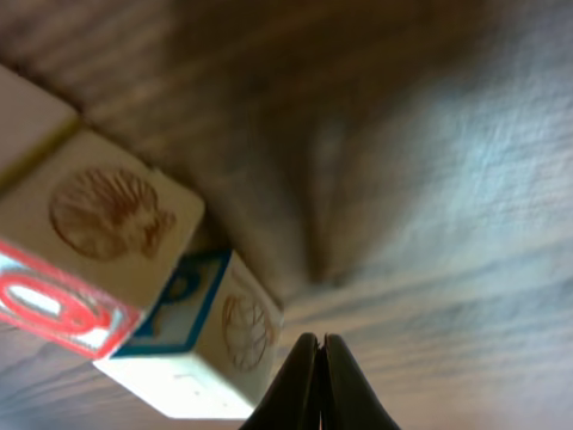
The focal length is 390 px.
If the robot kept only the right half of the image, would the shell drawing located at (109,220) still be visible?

no

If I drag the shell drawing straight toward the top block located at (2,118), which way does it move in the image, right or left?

left

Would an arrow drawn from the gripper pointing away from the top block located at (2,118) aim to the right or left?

right

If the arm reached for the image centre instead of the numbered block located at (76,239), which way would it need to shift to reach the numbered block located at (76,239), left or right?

left

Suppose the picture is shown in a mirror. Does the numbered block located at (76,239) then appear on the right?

yes

